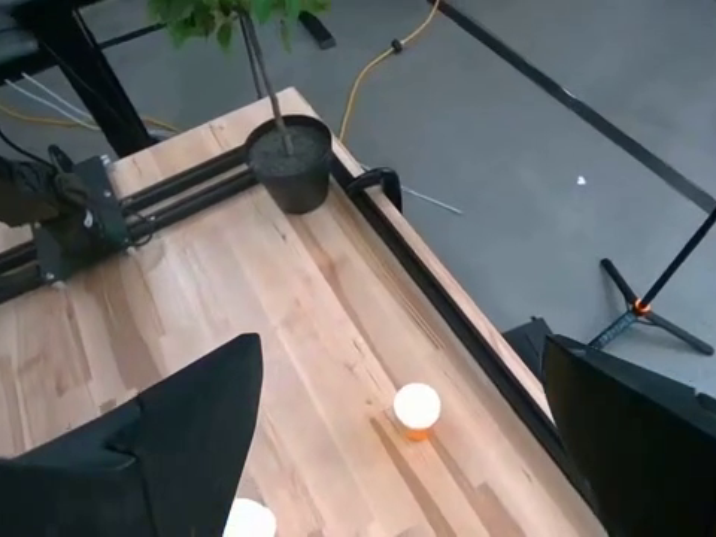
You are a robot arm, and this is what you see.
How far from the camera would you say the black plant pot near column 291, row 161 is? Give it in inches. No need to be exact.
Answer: 25 inches.
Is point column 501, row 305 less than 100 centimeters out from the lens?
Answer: No.
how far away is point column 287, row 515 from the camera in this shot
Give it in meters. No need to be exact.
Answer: 0.49 meters.
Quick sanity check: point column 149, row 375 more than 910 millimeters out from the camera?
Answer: No.
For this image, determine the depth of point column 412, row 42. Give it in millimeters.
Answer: 2384 millimeters.
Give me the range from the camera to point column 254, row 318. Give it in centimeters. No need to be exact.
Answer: 62 centimeters.
